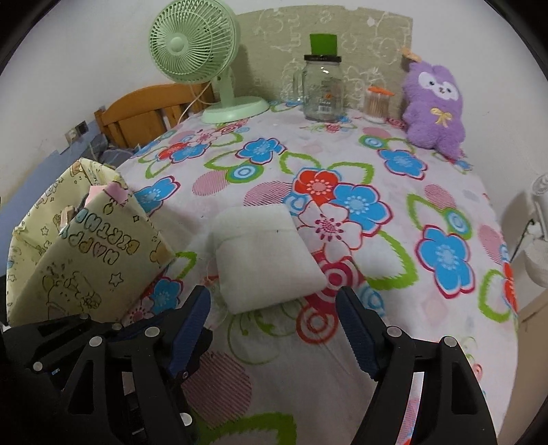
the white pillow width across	2.7 inches
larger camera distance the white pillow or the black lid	The black lid
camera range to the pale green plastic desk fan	10.8 inches
